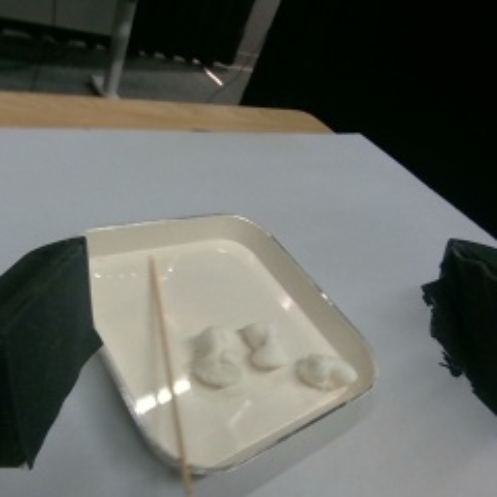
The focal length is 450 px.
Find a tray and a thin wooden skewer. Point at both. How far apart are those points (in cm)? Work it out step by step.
Tray: pixel (235, 284), depth ≈ 29.4 cm
Thin wooden skewer: pixel (152, 266), depth ≈ 27.8 cm
Offset across the image ≈ 5.3 cm
Depth offset = 29.4 − 27.8 = 1.6 cm
Distance = √(offset across the image² + depth offset²) = √(5.3² + 1.6²) = 5.5 cm
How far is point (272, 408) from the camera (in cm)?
23.2
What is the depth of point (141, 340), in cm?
23.5
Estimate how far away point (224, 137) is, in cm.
45.9
